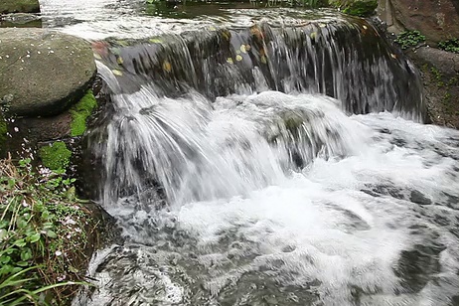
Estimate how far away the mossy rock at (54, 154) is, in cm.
267.6
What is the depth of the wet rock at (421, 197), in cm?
317.8
